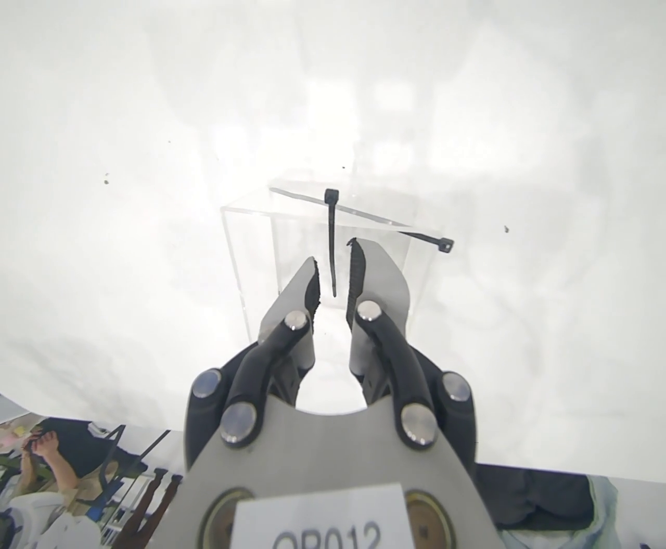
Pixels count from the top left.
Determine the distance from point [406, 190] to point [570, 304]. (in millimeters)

127 millimetres.

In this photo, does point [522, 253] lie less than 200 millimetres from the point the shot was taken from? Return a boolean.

True

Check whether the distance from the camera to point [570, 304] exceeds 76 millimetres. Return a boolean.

True

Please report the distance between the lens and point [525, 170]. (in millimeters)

110 millimetres.

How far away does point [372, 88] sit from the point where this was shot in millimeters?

101 millimetres.

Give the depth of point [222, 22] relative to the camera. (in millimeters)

96 millimetres.

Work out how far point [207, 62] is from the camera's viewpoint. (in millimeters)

104 millimetres.

